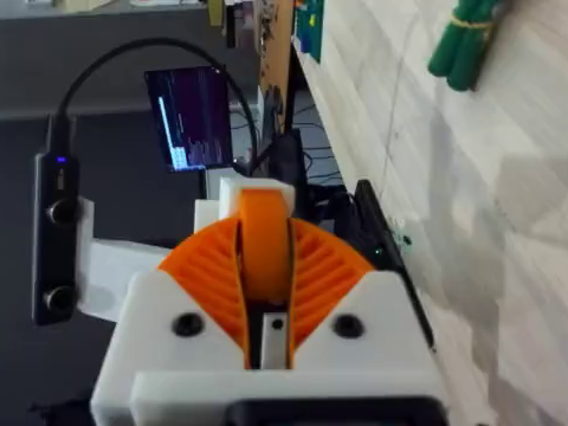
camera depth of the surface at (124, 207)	236.7 centimetres
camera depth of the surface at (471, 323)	32.1 centimetres
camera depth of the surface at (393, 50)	40.4 centimetres
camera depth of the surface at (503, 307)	28.4 centimetres
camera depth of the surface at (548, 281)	24.4 centimetres
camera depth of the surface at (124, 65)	282.8 centimetres
